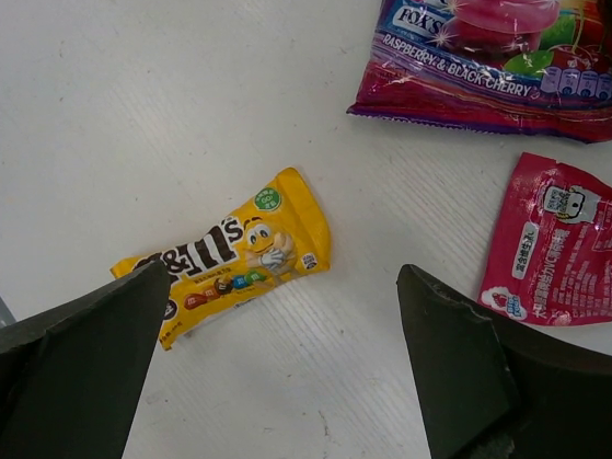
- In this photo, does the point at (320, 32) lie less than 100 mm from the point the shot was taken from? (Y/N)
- N
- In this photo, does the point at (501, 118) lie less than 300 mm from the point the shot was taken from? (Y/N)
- Y
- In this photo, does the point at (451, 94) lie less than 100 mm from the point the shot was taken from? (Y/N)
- N
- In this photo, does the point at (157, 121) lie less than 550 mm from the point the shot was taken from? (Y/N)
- Y
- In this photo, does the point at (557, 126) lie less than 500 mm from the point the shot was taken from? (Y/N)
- Y
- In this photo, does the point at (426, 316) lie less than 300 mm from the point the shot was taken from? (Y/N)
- Y
